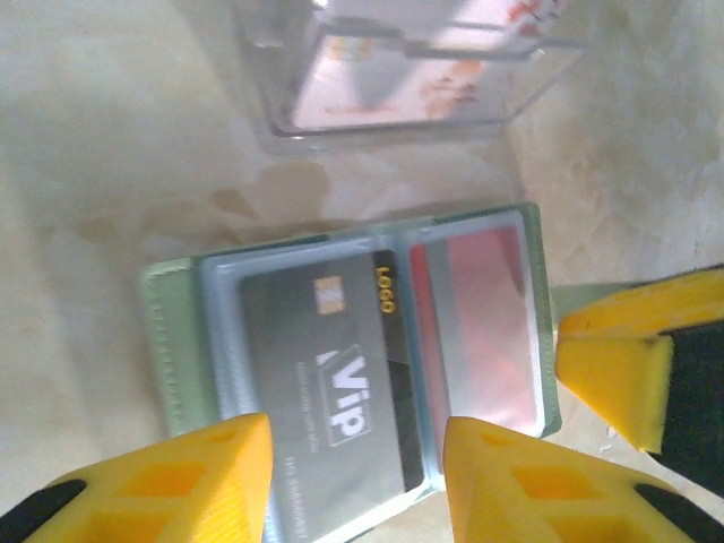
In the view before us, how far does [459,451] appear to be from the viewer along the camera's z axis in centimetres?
8.1

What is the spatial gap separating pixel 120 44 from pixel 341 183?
74 mm

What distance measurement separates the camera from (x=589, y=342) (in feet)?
0.44

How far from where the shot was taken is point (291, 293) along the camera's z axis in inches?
5.10

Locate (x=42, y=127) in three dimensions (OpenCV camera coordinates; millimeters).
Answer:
(-78, -37, 110)

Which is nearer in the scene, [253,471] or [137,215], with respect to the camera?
[253,471]

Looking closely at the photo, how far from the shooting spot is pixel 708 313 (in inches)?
4.81

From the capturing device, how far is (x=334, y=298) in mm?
136

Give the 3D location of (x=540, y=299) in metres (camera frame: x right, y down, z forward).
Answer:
(0.078, 0.010, 0.185)

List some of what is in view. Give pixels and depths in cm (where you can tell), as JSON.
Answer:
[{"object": "clear plastic tray", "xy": [406, 68]}, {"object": "red credit card", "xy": [474, 328], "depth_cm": 16.6}]

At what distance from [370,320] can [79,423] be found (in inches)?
3.37

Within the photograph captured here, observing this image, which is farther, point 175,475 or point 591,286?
point 591,286

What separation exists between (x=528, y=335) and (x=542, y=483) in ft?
0.39

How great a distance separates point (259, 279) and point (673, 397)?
0.376 ft

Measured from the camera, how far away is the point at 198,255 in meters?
0.13

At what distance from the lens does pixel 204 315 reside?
120 mm

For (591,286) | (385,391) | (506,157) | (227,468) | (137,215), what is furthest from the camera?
(591,286)

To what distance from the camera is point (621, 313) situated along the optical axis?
0.17 metres
